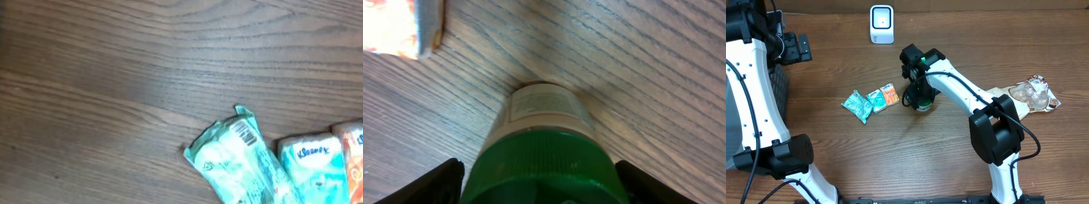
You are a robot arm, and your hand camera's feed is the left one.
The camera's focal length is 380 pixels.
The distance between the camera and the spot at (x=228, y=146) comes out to 0.367 m.
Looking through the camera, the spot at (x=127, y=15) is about 0.362 m away.
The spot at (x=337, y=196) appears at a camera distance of 0.379 m.
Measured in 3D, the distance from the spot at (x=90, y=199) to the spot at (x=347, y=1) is 0.321 m.
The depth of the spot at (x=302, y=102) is 0.396 m.
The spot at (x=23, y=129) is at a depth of 0.359 m.
